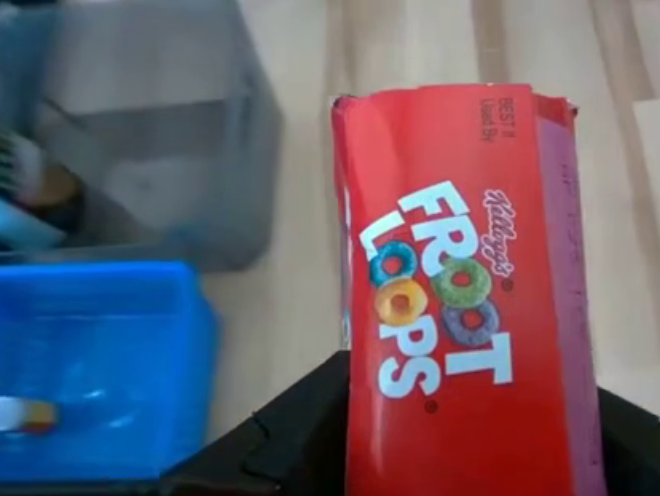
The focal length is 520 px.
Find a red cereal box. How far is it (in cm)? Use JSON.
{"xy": [475, 439], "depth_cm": 6.5}
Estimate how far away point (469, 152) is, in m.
0.075
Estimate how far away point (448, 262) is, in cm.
7.1
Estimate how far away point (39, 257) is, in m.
0.280
